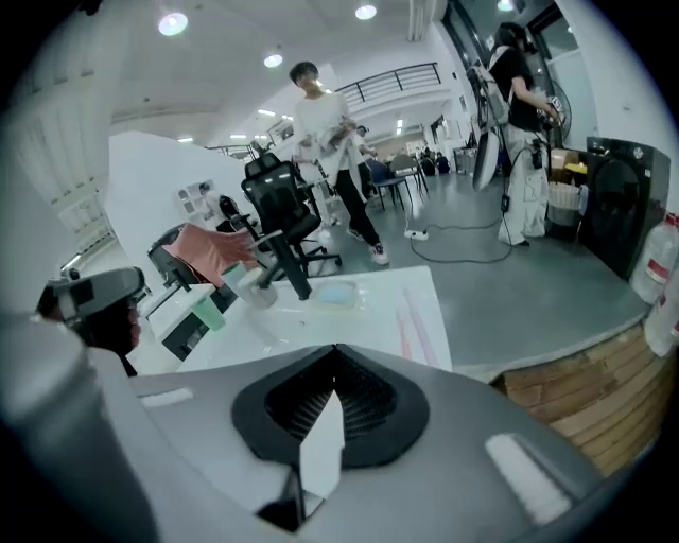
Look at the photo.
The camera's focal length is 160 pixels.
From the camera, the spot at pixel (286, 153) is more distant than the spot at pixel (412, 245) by 3.9 m.
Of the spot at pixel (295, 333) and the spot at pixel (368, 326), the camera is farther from the spot at pixel (295, 333).
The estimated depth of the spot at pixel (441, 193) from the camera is 2.3 m.
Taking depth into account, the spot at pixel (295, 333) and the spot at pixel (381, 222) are 2.0 m apart.
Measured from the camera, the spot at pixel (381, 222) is 2.0 m away.
